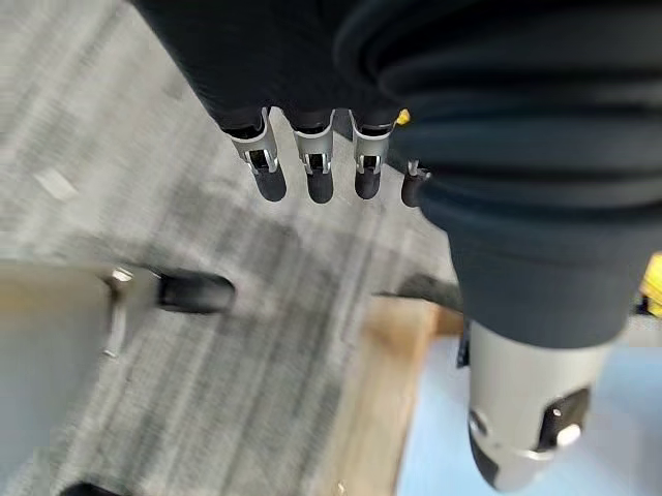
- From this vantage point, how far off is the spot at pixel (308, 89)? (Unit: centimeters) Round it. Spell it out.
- eight centimetres
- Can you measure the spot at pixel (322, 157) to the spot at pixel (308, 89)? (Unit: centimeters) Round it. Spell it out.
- nine centimetres
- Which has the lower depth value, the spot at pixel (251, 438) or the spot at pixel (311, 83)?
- the spot at pixel (311, 83)
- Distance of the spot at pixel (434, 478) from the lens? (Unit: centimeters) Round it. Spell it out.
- thirty-five centimetres
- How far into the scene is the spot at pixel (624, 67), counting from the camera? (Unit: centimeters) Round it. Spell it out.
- four centimetres
